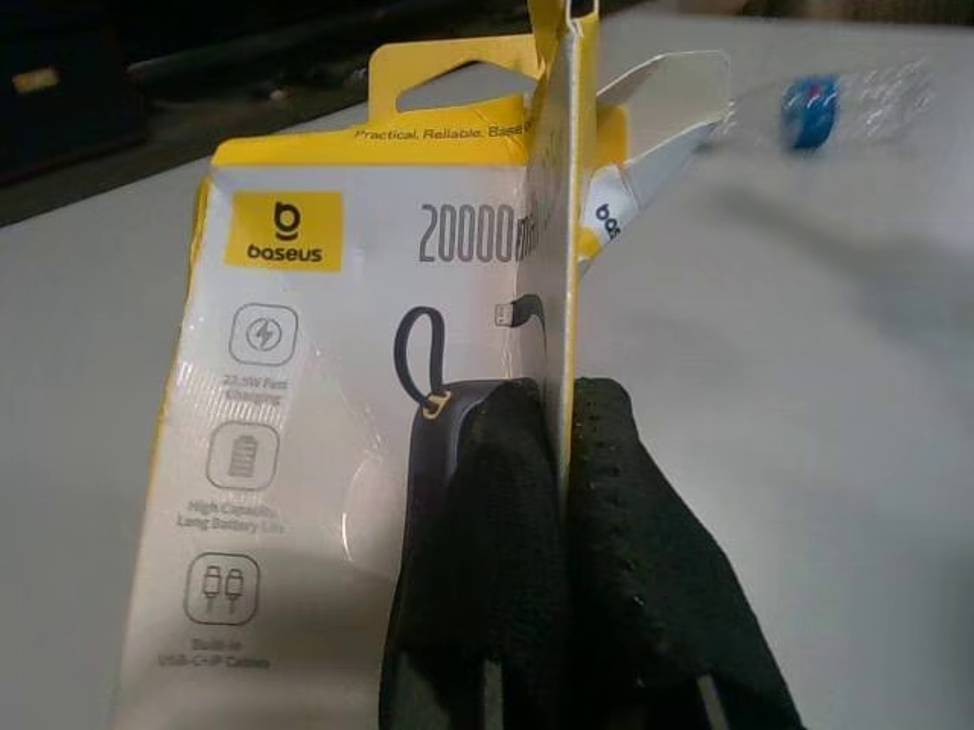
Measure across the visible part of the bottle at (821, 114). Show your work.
True span ≈ 4.7 cm
Edge pixels: (817, 75), (825, 143)
Span in the image = √((825 − 817)² + (143 − 75)²) = 68 px
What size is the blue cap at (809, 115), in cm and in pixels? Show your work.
True span ≈ 4.9 cm
Edge pixels: (809, 76), (809, 148)
Span in the image = 148 − 76 = 72 px
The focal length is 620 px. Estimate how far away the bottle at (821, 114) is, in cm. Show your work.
Depth = focal length × true span / span in the image = 620 × 4.7 / 68 = 42.9 cm
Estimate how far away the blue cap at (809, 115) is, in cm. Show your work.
Depth = focal length × true span / span in the image = 620 × 4.9 / 72 = 42.2 cm
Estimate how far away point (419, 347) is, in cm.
12.4
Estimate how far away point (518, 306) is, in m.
0.12
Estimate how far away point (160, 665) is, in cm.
10.3
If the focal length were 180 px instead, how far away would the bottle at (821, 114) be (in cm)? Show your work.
Depth = focal length × true span / span in the image = 180 × 4.7 / 68 = 12.4 cm
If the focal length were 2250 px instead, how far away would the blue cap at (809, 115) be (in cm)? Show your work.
Depth = focal length × true span / span in the image = 2250 × 4.9 / 72 = 153.1 cm
